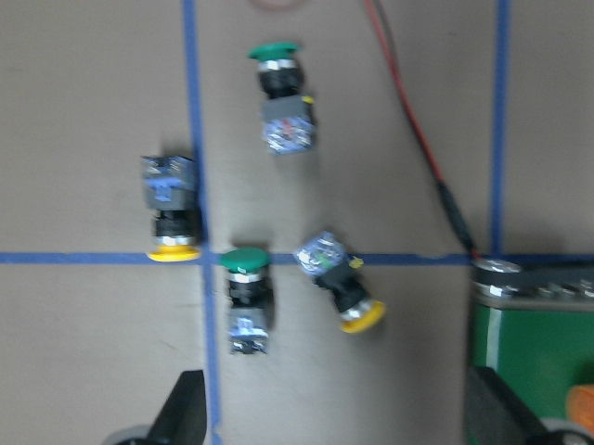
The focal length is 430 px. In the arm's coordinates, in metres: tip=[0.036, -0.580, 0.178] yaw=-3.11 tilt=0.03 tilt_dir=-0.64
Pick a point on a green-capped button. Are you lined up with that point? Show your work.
Green-capped button: pixel (244, 260)
Spot straight below the gripper: (323, 278)
Error right in the picture ≈ -0.061 m
Error up in the picture ≈ 0.016 m
Picture right, in the arm's axes = (cos(yaw), sin(yaw)) = (cos(-3.11), sin(-3.11)) = (-1.000, -0.032)
Picture up, in the arm's axes = (-sin(yaw), cos(yaw)) = (0.032, -1.000)
Move = error right · picture right + error up · picture up = -0.061 · (-1.000, -0.032) + 0.016 · (0.032, -1.000) = (0.062, -0.014) m
New position = tip + move = (0.036, -0.580) + (0.062, -0.014) = (0.098, -0.594) m
Length of the move = √(0.062² + (-0.014)²) = 0.064 m
Lined up (within 0.02 m)? 0.064 ≥ 0.02, so no
